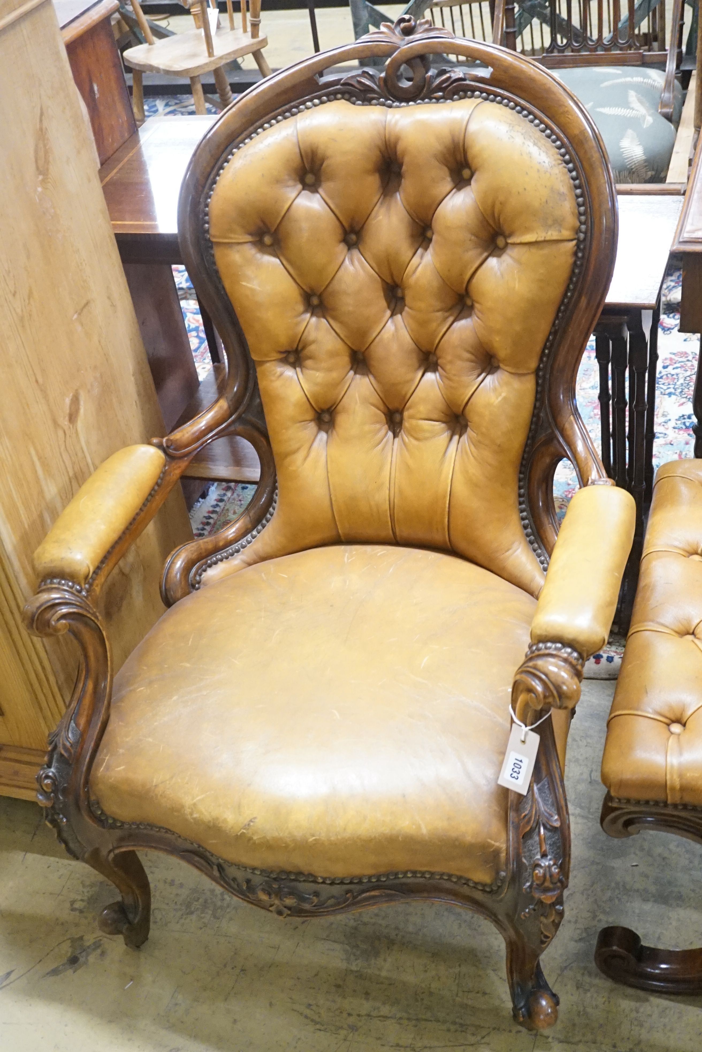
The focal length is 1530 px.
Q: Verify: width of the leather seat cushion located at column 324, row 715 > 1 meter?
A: no
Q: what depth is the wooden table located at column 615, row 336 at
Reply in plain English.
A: The depth is 2.10 meters.
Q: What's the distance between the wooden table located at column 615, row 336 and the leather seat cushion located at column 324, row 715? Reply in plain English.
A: Roughly 0.70 meters.
